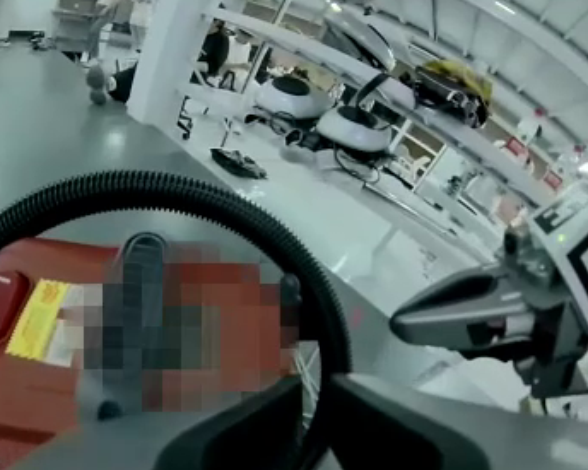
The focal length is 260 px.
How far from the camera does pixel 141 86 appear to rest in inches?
50.86

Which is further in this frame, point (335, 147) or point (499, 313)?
point (335, 147)

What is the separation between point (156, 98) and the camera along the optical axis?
131.0 cm

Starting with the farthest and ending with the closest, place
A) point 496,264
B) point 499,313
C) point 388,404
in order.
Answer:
point 496,264 > point 499,313 > point 388,404

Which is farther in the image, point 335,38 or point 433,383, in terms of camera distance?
point 335,38

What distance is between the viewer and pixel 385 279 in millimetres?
1478

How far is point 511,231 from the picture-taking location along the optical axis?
173 millimetres

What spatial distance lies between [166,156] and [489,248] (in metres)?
1.857

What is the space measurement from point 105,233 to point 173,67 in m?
1.078

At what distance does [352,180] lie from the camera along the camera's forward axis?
95.9 cm

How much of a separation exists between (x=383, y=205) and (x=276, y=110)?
2.049ft

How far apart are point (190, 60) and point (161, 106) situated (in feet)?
1.028

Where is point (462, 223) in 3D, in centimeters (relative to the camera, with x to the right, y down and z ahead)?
(100.8, -8.1, 137.1)

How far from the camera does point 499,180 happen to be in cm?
76.1

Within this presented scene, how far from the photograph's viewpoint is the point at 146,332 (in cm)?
12.4

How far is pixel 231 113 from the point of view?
1099 mm

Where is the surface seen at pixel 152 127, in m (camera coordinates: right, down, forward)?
(-0.857, -0.657, 1.418)

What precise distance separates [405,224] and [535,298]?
826mm

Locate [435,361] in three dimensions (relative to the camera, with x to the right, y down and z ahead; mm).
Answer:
(557, 502, 870)

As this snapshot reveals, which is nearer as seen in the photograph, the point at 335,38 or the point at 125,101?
the point at 335,38

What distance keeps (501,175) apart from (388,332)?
0.703 m

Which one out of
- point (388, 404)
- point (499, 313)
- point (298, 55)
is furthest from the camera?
point (298, 55)

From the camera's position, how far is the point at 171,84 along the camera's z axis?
1.312 m
